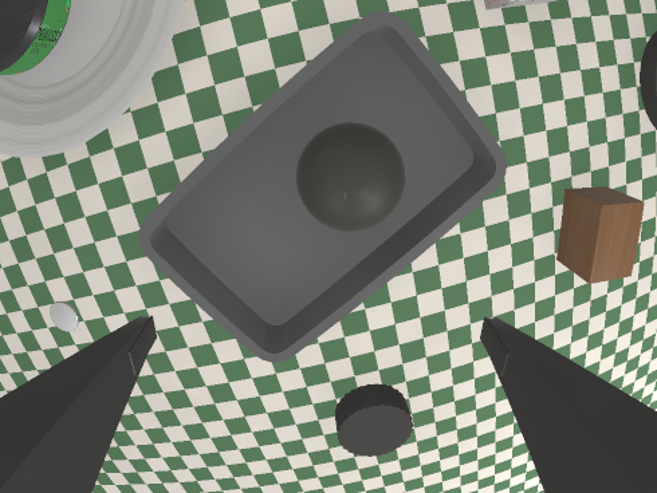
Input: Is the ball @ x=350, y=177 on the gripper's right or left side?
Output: Right
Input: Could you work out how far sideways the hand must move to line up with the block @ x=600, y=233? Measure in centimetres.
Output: Right 17 cm
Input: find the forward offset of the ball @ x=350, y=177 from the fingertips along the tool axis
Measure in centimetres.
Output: 8 cm
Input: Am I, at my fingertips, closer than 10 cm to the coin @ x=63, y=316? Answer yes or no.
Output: No
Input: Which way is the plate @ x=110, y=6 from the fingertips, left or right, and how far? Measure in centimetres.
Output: Left 12 cm
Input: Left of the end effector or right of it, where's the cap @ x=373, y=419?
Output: Right
